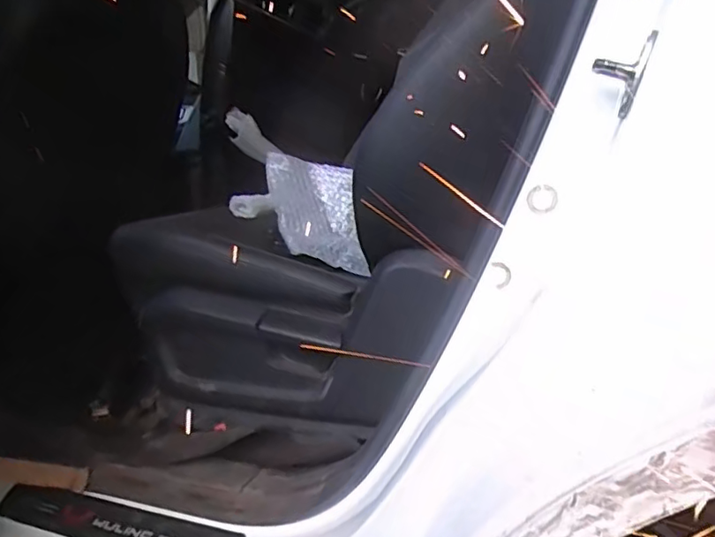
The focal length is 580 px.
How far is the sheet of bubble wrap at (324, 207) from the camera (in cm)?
94.5
